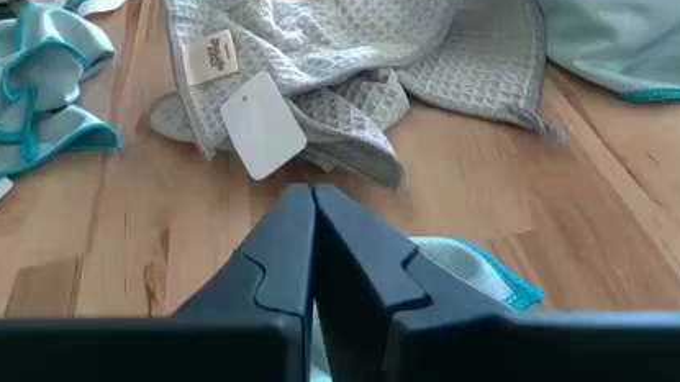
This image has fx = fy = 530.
> how far forward along the approach axis is the teal hem located at 646,95 relative to the finger tips
1) 52.4 cm 2) 15.2 cm 3) 34.7 cm 4) 23.0 cm
2)
> what's the side-to-side gap from the fingers to the teal hem located at 646,95
1) 17.7 cm left 2) 17.7 cm right
2)
